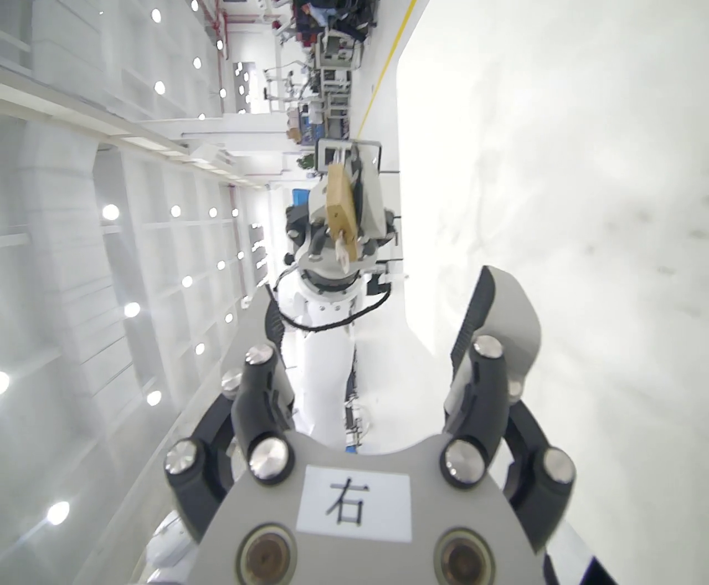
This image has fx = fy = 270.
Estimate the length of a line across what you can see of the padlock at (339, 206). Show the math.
True size ≈ 5.6 cm
Edges: (333, 163), (348, 262)
Apparent size = √((348 − 333)² + (262 − 163)²) = 100 px
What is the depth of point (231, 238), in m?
5.55
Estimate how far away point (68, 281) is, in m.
2.35
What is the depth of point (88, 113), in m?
2.29
